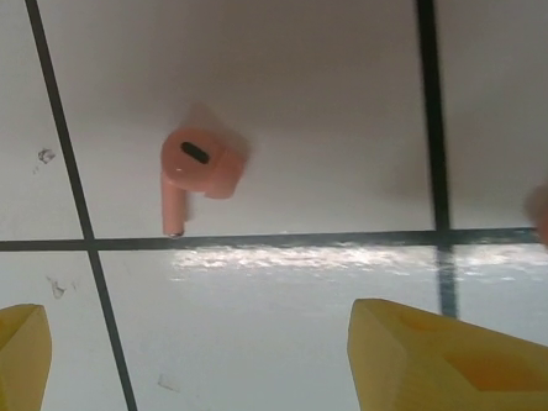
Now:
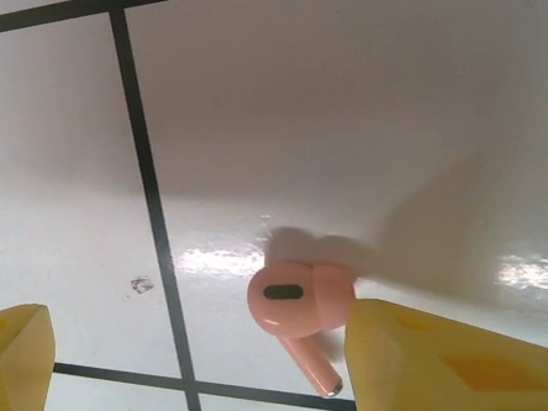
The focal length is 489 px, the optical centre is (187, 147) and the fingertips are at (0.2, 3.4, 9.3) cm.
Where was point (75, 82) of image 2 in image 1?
out of view
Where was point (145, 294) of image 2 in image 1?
[49, 163]
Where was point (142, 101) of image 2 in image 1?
out of view
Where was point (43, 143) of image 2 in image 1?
out of view
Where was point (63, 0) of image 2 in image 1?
out of view
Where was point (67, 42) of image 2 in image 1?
out of view
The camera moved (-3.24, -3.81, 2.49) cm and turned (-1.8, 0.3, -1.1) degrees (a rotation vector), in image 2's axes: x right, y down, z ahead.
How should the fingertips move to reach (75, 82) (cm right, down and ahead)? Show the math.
In image 1: out of view, so can't triangulate
Depth ~ 11.4 cm
Right of the camera = (x - centre x) * depth / focal length = (75 - 187) * 11.4 / 489 = -2.6 cm
Down from the camera = (y - centre y) * depth / focal length = (82 - 147) * 11.4 / 489 = -1.5 cm
From the fingertips = (right, down, depth) - fingertips = (-2.6, -1.5, 11.4) - (0.2, 3.4, 9.3) = (-2.8, -4.9, 2.1) cm
If I closed now, would that point be between the fingertips? no
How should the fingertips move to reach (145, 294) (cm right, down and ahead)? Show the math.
In image 1: (49, 163)
Lens distortion: small
With the camera's turn undone = (49, 163) rotated by (1.8, -0.3, 1.1) degrees = (46, 145)
Shift in y = 145 - 294 = -149 px
Pixels from centre = 145 - 147 = -2 px
Depth = (focal length * move down - pixels from centre * move ahead) / shift = (489 * (-3.81) - (-2) * 2.49) / (-149) = (-1863.09 - (-4.98)) / (-149) = -1858.11 / (-149) = 12.5 cm
Right of the camera = (x - centre x) * depth / focal length = (145 - 187) * 12.5 / 489 = -1.1 cm
Down from the camera = (y - centre y) * depth / focal length = (294 - 147) * 12.5 / 489 = 3.8 cm
From the fingertips = (right, down, depth) - fingertips = (-1.1, 3.8, 12.5) - (0.2, 3.4, 9.3) = (-1.3, 0.4, 3.2) cm
If I closed now, would that point be between the fingertips? no
